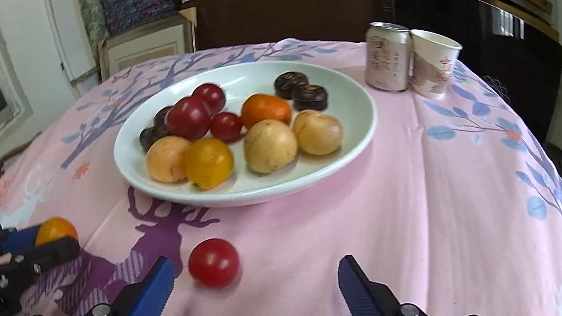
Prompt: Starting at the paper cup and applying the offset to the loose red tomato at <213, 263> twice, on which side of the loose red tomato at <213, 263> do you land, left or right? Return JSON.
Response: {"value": "left"}

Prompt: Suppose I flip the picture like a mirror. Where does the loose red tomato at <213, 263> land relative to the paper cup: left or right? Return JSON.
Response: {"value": "right"}

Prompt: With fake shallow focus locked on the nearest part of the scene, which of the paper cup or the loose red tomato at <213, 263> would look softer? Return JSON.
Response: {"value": "the paper cup"}

